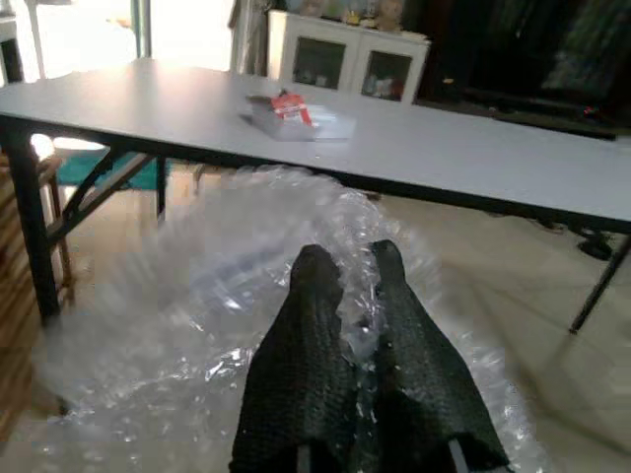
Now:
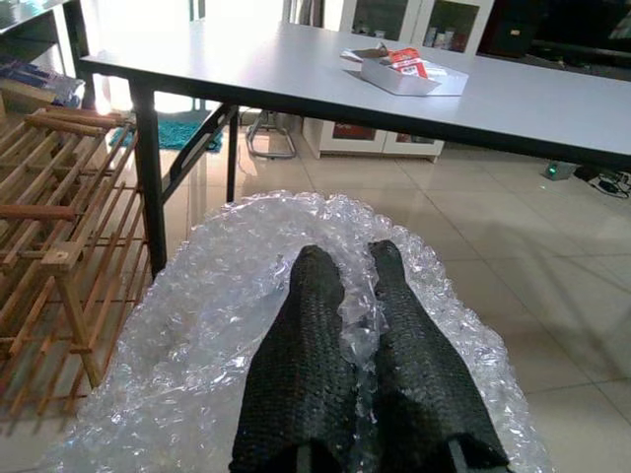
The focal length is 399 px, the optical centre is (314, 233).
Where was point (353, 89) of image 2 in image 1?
[240, 134]
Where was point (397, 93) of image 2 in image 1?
[279, 138]
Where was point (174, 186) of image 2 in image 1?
[69, 227]
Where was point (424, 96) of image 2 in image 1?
[309, 140]
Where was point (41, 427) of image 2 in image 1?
out of view
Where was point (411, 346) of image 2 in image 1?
on the gripper
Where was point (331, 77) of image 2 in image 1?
[221, 122]
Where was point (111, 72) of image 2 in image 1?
out of view
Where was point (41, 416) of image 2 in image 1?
out of view
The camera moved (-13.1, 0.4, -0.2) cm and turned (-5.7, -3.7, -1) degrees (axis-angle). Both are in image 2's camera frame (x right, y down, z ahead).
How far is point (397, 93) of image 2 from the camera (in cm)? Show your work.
Same point in image 1: (279, 138)
Lens distortion: small
Without the rotation = (279, 138) rotated by (5.7, 3.7, 1) degrees = (306, 95)
Disparity in x = 306 - 397 = -91 px
Pixels from centre = 306 - 314 = -8 px
Depth = (focal length * move right - pixels from centre * move ahead) / disparity = (399 * (-13.1) - (-8) * (-0.2)) / (-91) = (-5226.9 - 1.6) / (-91) = -5228.5 / (-91) = 57.5 cm
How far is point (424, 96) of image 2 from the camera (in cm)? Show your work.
Same point in image 1: (309, 140)
Lens distortion: small
Without the rotation = (309, 140) rotated by (5.7, 3.7, 1) degrees = (337, 97)
Disparity in x = 337 - 424 = -87 px
Pixels from centre = 337 - 314 = 23 px
Depth = (focal length * move right - pixels from centre * move ahead) / disparity = (399 * (-13.1) - 23 * (-0.2)) / (-87) = (-5226.9 - (-4.6)) / (-87) = -5222.3 / (-87) = 60.0 cm
